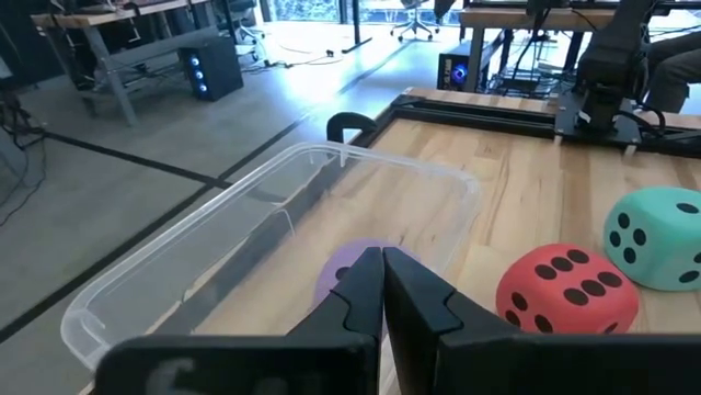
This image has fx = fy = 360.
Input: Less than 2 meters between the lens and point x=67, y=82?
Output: No.
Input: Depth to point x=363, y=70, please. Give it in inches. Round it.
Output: Roughly 159 inches.
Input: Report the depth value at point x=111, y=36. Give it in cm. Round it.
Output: Roughly 318 centimeters.
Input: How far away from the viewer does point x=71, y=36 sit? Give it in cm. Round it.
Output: Roughly 315 centimeters.
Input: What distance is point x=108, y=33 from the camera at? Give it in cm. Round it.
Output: Roughly 315 centimeters.
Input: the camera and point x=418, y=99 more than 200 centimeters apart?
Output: No.
